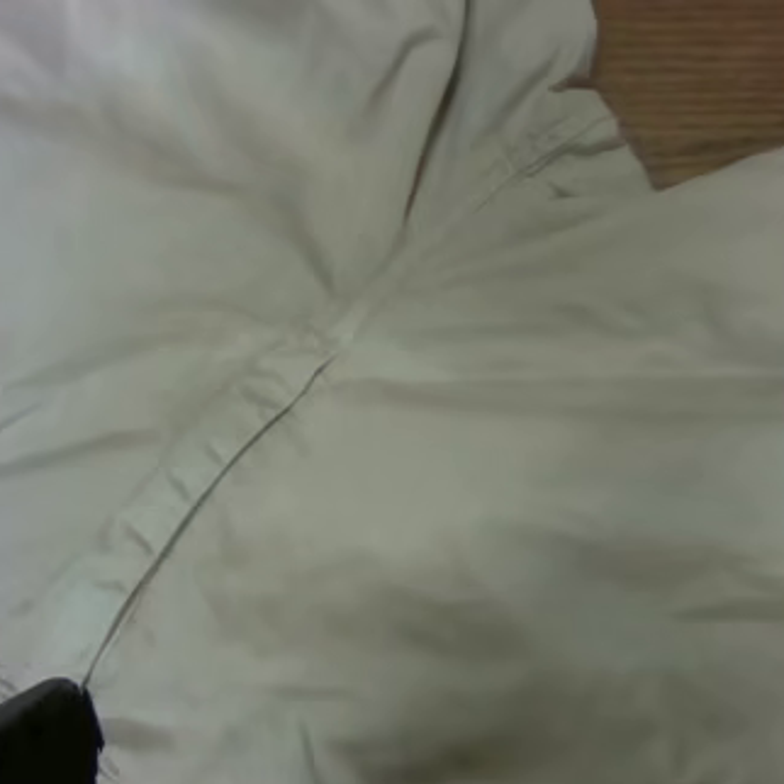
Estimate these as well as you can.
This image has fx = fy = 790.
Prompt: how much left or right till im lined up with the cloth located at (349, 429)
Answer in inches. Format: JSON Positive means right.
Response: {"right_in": -1.6}

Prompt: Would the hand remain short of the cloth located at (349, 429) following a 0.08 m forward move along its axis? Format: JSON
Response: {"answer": true}

